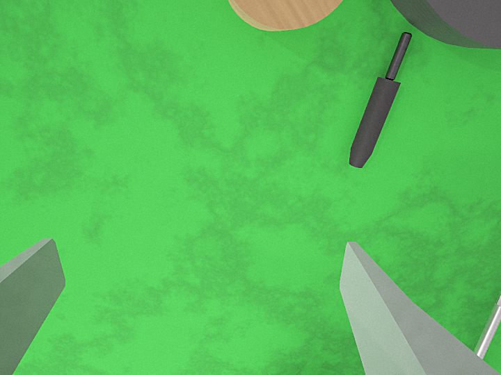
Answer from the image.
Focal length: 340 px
Query: What is the projected distance from the fingertips to the spot at (341, 244) along the approach direction? Round it.
Result: 6cm
Query: What is the projected distance from the fingertips to the screwdriver along the approach direction? Round it.
Result: 5cm
Query: What is the projected distance from the fingertips to the plug along the approach direction? Round it.
Result: 5cm
Query: What is the projected distance from the fingertips to the spot at (486, 14) along the approach direction? Round it.
Result: 4cm
Query: What is the projected distance from the fingertips to the spot at (155, 207) along the approach direction? Round it.
Result: 6cm
Query: In this wrist-cam shot, should you move up or down to point straight at the plug?
Result: up
Query: right shift needed to reach the spot at (341, 244)?
Result: yes
Query: From the wrist camera, does the plug show up left or right of the gripper?
Result: right
